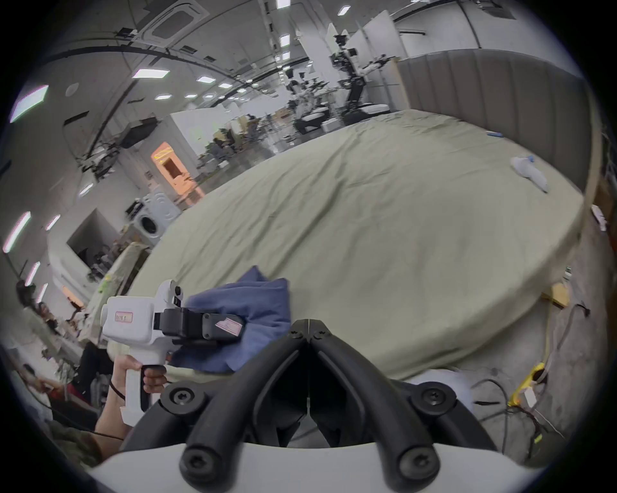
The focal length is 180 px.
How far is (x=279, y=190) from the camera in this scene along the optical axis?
1.947ft

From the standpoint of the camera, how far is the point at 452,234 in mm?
228

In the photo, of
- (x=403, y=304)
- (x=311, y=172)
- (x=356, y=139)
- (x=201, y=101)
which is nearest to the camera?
(x=403, y=304)

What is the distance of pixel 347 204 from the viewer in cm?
38.5

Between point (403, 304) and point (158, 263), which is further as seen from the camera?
point (158, 263)

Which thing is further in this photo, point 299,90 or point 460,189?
point 299,90

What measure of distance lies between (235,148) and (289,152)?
6.807m

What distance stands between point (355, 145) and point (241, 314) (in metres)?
0.694

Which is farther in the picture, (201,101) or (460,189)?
(201,101)

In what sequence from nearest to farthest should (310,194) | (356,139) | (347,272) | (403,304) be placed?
(403,304) → (347,272) → (310,194) → (356,139)

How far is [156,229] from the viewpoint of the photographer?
231.2 cm

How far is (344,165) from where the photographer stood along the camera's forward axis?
53.0cm

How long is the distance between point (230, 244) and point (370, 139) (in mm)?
656

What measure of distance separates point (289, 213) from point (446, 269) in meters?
0.362

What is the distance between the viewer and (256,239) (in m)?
0.433

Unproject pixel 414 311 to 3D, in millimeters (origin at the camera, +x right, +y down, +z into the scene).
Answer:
(128, 79, 189)

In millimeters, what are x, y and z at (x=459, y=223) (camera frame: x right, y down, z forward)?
(250, -40, 234)

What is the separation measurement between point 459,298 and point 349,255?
17.8cm

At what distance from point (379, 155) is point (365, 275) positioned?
1.407 feet

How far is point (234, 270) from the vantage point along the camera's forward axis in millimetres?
386

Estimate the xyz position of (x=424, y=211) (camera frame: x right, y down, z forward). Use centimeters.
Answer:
(20.9, -6.5, 28.4)

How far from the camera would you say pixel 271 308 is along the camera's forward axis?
250mm

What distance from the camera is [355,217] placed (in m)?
0.347
